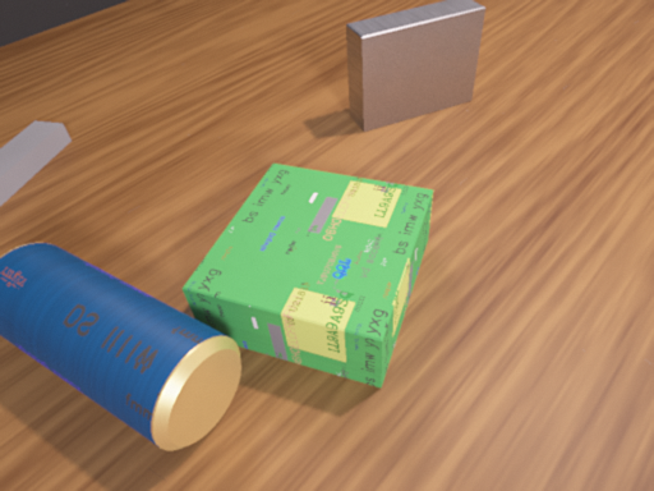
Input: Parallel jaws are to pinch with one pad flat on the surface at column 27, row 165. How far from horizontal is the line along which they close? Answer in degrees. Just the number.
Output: 1
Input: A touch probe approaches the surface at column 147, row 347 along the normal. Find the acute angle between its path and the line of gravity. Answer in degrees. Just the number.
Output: 6
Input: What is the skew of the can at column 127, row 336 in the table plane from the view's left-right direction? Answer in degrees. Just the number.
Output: 32
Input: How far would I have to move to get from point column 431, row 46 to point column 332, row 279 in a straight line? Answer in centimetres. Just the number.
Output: 23
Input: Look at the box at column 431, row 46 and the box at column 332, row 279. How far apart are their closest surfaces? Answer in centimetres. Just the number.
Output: 11
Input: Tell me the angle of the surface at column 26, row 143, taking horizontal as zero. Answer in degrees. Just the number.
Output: 1
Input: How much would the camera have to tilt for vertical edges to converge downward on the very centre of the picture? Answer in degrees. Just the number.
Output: 45
